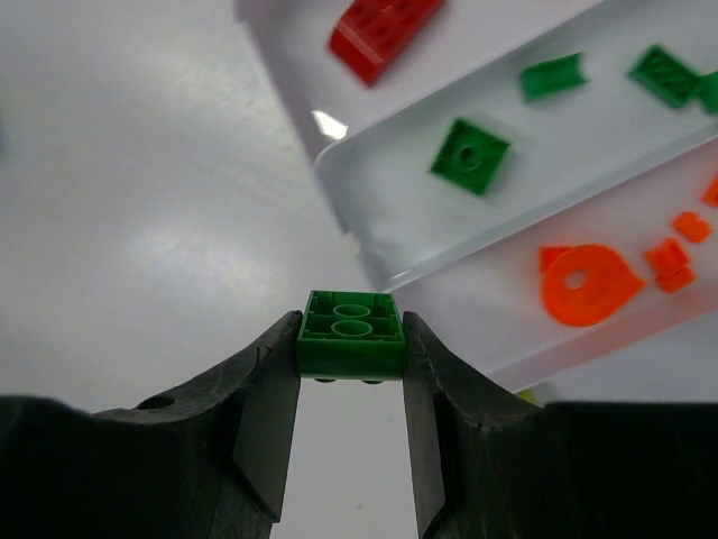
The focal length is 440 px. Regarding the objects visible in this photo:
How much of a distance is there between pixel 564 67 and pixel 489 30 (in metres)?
0.044

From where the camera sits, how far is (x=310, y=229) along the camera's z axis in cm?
26.9

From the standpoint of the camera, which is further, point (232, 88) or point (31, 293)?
point (31, 293)

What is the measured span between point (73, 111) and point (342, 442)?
0.896 ft

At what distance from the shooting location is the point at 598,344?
0.242 metres

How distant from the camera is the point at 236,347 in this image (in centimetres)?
29.0

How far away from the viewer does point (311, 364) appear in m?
0.127

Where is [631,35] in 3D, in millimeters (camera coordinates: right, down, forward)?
(136, -120, 226)

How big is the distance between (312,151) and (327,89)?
37 mm

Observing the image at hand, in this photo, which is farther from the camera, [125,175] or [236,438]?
[125,175]

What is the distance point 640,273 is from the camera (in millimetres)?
247

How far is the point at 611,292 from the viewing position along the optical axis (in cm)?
23.8

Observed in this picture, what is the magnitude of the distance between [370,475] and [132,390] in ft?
0.575

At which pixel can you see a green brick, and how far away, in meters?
(350,335), 0.137 meters

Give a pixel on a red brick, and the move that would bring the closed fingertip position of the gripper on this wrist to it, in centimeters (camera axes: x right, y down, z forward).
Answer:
(381, 25), offset (1.3, -14.2, 7.4)

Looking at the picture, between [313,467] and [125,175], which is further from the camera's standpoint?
[313,467]

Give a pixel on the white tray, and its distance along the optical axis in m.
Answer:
[338, 168], 0.255 m

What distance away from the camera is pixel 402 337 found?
0.129m

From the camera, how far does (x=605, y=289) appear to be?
0.782 ft

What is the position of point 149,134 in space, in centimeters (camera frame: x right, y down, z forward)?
(-13.4, -8.2, 27.0)
